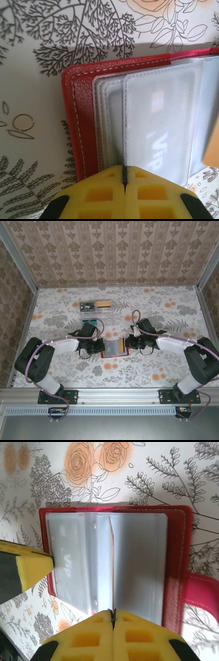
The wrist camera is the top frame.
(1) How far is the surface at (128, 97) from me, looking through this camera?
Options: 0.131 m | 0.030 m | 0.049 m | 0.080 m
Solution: 0.080 m
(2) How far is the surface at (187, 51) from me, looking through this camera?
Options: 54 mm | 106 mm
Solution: 106 mm
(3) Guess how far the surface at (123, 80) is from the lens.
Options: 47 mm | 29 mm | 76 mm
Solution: 76 mm
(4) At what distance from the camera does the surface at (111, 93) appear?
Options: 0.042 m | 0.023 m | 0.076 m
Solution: 0.076 m
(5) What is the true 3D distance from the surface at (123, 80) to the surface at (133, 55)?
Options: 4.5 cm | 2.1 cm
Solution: 2.1 cm
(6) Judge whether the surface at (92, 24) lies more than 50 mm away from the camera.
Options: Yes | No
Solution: Yes
